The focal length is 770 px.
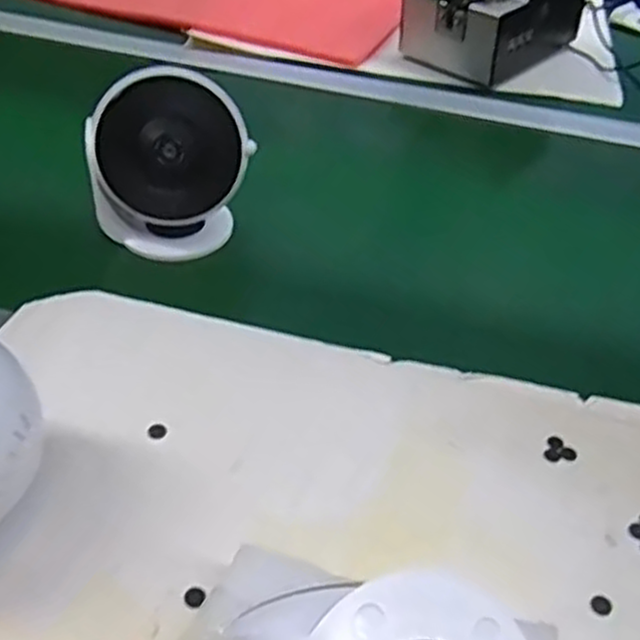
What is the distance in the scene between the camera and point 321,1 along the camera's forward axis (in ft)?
3.183

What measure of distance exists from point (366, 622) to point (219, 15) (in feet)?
2.826

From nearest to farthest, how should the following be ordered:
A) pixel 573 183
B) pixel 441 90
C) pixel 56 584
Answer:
1. pixel 56 584
2. pixel 441 90
3. pixel 573 183

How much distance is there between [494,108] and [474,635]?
64.8 centimetres

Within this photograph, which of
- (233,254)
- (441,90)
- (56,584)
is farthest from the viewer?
(233,254)

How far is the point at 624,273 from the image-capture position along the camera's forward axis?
3.985ft

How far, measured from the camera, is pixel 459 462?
43.4 centimetres

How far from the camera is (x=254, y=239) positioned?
1.278 m

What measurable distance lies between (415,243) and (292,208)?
0.692 feet

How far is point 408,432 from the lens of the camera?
44.7 cm

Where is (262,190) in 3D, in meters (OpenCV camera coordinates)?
(-0.092, -0.209, 1.243)

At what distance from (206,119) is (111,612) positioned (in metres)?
0.328

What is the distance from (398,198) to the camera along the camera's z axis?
4.084ft

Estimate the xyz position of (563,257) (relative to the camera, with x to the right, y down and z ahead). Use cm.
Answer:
(39.2, -10.1, 121.8)

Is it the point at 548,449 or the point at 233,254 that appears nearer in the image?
the point at 548,449

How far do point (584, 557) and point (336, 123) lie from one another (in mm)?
923

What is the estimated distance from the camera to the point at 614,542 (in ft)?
1.314

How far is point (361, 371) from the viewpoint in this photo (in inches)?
18.85

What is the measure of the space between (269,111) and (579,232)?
1.711 ft

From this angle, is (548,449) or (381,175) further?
(381,175)

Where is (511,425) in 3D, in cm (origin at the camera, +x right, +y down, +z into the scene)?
(11.5, 6.3, 45.5)

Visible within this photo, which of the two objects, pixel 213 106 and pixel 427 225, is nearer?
pixel 213 106

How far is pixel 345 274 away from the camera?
1299 mm
